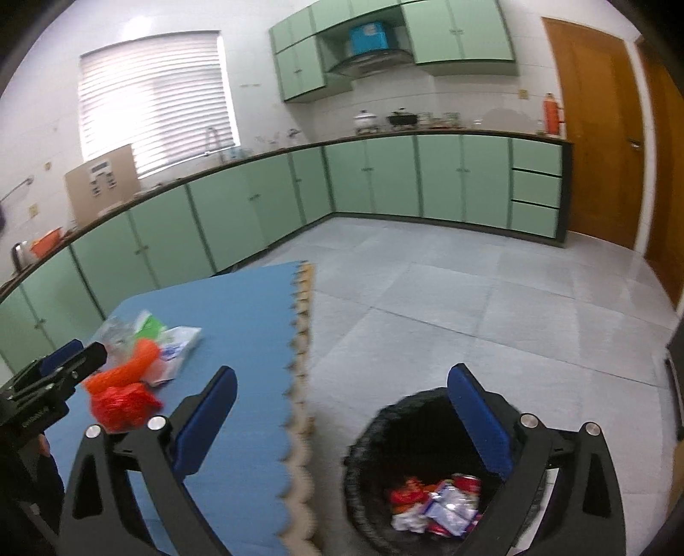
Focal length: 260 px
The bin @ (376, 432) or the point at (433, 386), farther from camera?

the point at (433, 386)

